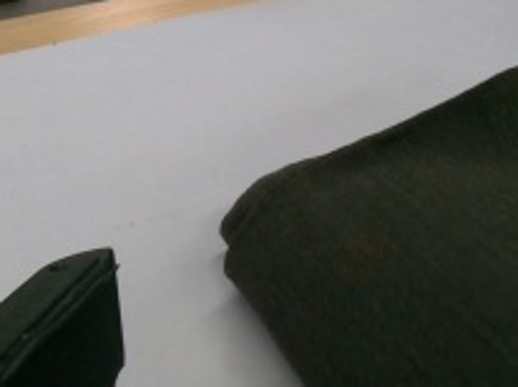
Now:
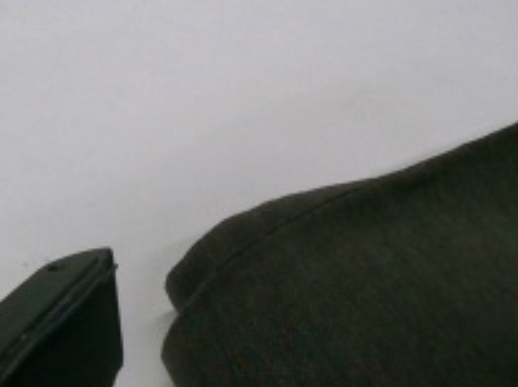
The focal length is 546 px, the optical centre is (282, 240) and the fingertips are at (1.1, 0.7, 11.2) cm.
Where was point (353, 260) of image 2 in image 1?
[348, 188]
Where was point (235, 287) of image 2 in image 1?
[271, 212]
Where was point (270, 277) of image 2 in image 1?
[295, 202]
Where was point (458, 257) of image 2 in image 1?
[419, 183]
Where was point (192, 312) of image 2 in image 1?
[245, 232]
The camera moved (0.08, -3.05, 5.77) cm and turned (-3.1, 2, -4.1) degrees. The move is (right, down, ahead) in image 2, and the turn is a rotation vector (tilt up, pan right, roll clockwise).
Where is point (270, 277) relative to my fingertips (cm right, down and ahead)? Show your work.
In image 1: (295, 202)
Lens distortion: small
With the camera's turn undone = (295, 202) rotated by (3.1, -2, 4.1) degrees = (280, 173)
Parallax in y = 173 - 277 = -104 px
Pixels from centre = 173 - 240 = -67 px
Depth = (focal length × move down - pixels from centre × move ahead) / parallax = (546 × (-3.05) - (-67) × 5.77) / (-104) = (-1665.3 - (-386.59)) / (-104) = -1278.71 / (-104) = 12.3 cm
Right of the camera = (x - centre x) × depth / focal length = (270 - 282) × 12.3 / 546 = -0.3 cm
Down from the camera = (y - centre y) × depth / focal length = (277 - 240) × 12.3 / 546 = 0.8 cm
Offset = (right, down, depth) - fingertips = (-0.3, 0.8, 12.3) - (1.1, 0.7, 11.2) = (-1.4, 0.1, 1.1) cm
Between the fingers? maybe
